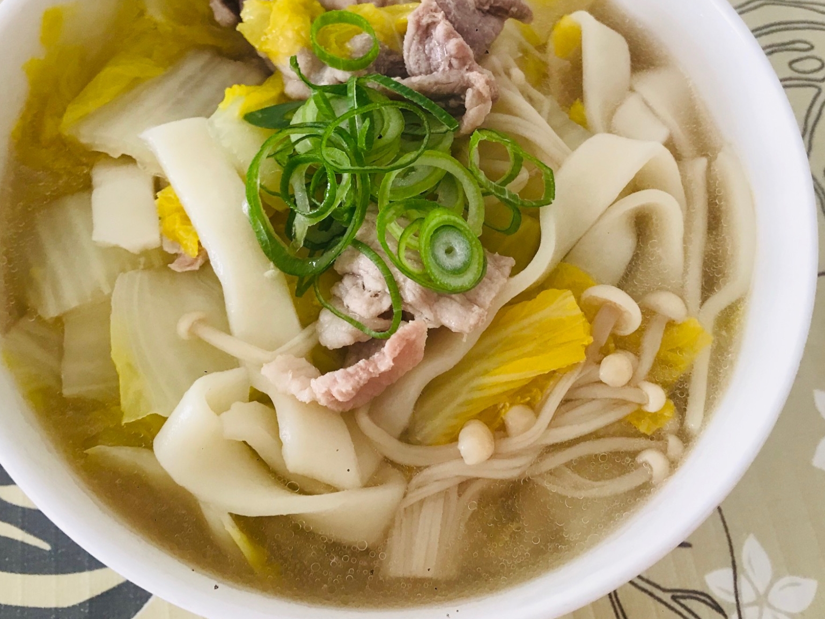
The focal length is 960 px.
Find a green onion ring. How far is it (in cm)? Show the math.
Location: (450, 252)
Edge pixels: (435, 208), (463, 291)
Apparent size = sqrt((463 - 435)^2 + (291 - 208)^2) = 88 px
True size: about 1.8 cm
Distance from the camera = focal length * true size / apparent size = 960 * 1.8 / 88 = 19.6 cm
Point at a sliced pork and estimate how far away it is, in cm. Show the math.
Location: (414, 295)
Edge pixels: (322, 310), (498, 291)
Apparent size = sqrt((498 - 322)^2 + (310 - 291)^2) = 177 px
True size: about 3.7 cm
Distance from the camera = focal length * true size / apparent size = 960 * 3.7 / 177 = 20.1 cm
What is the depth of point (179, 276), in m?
0.210
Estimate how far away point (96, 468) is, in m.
0.202
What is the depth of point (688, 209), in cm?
23.3
